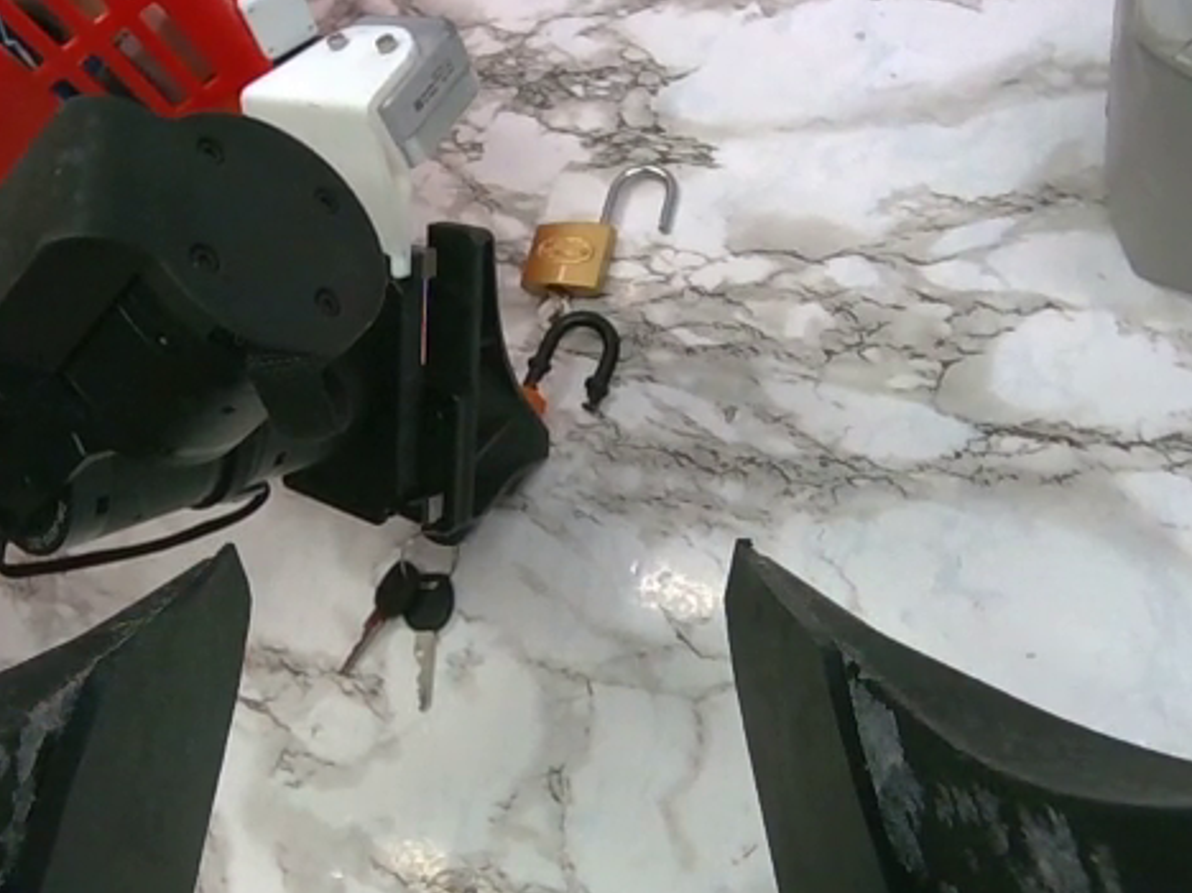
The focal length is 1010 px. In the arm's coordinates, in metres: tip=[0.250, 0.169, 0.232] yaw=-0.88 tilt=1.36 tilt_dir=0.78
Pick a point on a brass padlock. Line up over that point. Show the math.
Brass padlock: at (570, 253)
Where the gripper would land: (777, 783)
Offset right in the image ≈ -0.059 m
Offset up in the image ≈ 0.221 m
Image right, in the arm's axes = (cos(yaw), sin(yaw)) = (cos(-0.88), sin(-0.88)) = (0.637, -0.771)
Image up, in the arm's axes = (-sin(yaw), cos(yaw)) = (0.771, 0.637)
Move = offset right * image right + offset up * image up = -0.059 * (0.637, -0.771) + 0.221 * (0.771, 0.637) = (0.133, 0.186) m
Goal = tip + move = (0.250, 0.169) + (0.133, 0.186) = (0.383, 0.355) m
Distance to move = sqrt(0.133^2 + 0.186^2) = 0.229 m
Lined up before moving (within 0.02 m)? 0.229 >= 0.02, so no
